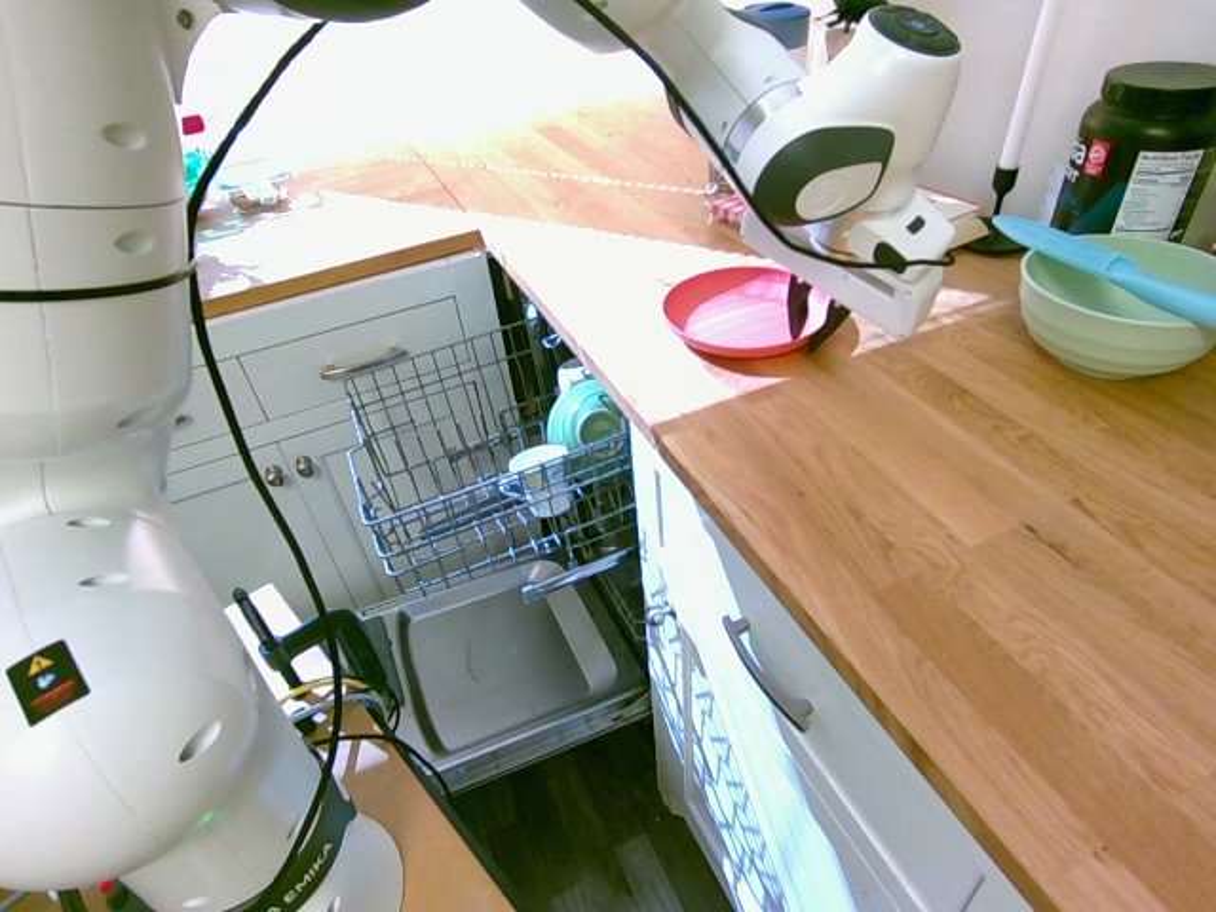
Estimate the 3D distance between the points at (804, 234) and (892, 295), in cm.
10.0
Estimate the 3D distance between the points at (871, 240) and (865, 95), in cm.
13.5
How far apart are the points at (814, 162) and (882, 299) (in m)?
0.204
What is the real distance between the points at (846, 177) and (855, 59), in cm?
7.6
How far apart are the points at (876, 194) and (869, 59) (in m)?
0.113
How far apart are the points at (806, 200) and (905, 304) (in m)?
0.177
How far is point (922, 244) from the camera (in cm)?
61.4
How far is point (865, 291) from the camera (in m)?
0.686
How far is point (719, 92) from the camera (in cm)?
55.4
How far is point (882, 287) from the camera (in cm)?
66.9
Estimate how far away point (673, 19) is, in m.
0.389
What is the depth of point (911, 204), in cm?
62.4
